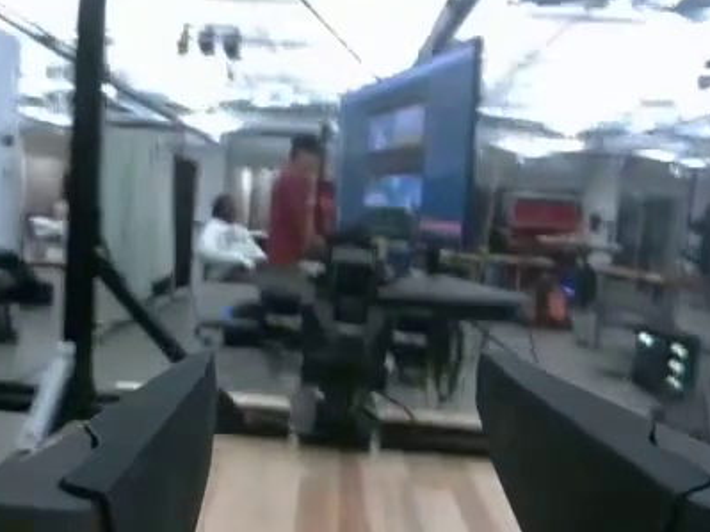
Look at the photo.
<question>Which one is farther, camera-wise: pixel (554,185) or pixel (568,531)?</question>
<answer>Pixel (554,185)</answer>
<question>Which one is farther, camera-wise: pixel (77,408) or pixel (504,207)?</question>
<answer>Pixel (504,207)</answer>
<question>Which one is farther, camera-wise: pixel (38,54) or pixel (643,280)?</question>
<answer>Pixel (643,280)</answer>
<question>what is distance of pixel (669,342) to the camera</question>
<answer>Around 3.82 m</answer>
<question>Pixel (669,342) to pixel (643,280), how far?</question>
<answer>Around 0.90 m</answer>
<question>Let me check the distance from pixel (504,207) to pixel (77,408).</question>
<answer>Around 4.27 m</answer>
